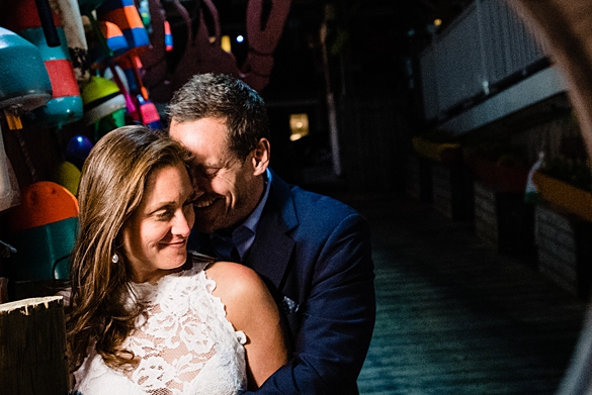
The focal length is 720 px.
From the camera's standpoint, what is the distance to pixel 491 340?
18.3ft

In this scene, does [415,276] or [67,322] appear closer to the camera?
[67,322]

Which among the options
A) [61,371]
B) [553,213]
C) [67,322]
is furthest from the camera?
[553,213]

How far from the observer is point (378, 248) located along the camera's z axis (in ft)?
30.5

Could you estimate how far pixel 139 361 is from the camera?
1.48 m

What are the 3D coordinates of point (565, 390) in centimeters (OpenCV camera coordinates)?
(20, 14, 58)

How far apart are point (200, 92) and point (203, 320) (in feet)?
2.18

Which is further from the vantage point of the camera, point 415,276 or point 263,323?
point 415,276

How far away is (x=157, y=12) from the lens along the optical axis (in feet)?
14.8

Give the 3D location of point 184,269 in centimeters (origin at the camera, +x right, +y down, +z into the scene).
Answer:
(-27, 17, 167)

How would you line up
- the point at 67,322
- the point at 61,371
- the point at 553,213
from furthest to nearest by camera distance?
the point at 553,213 → the point at 67,322 → the point at 61,371

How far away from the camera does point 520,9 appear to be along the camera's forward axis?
0.59m

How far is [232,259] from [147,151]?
0.51 metres

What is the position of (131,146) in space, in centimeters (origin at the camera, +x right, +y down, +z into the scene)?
(-37, -11, 157)

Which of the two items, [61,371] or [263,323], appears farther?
[263,323]

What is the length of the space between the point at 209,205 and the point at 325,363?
0.55 metres

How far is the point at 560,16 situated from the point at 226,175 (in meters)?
1.39

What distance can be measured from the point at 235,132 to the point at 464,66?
30.1ft

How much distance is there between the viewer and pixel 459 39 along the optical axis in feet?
35.0

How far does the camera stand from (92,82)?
2.53 metres

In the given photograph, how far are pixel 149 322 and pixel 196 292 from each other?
0.42ft

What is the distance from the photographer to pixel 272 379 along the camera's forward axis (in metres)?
1.54

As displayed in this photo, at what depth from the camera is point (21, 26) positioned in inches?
74.8
